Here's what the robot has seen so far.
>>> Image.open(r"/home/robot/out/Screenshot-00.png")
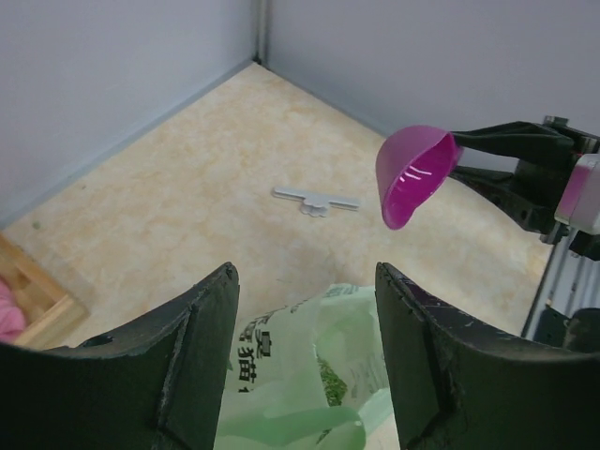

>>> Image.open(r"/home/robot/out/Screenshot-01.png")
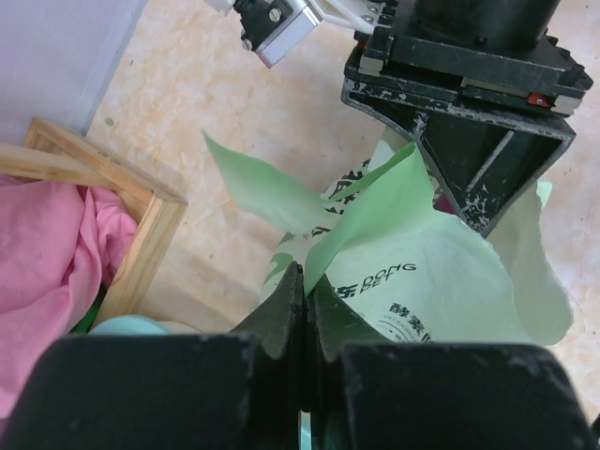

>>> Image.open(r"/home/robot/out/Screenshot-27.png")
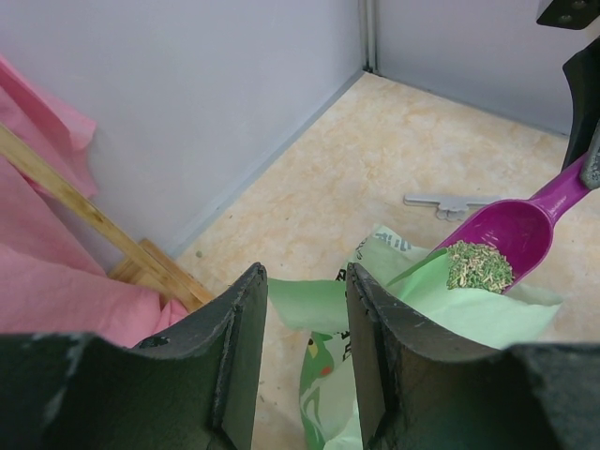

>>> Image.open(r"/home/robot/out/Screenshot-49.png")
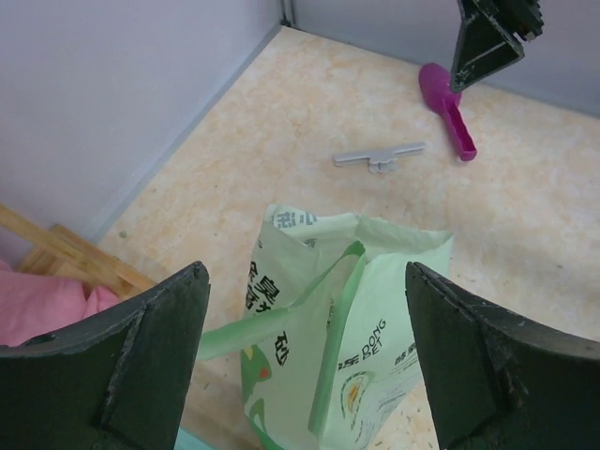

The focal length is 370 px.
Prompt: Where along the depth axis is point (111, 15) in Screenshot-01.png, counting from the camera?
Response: 19.6 in

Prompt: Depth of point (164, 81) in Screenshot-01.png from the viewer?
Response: 19.4 in

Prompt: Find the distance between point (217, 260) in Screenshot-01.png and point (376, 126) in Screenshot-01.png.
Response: 9.9 in

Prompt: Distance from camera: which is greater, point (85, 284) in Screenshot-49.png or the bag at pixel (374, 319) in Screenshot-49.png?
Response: point (85, 284) in Screenshot-49.png

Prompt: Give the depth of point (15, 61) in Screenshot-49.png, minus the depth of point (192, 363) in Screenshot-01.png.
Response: 15.0 in

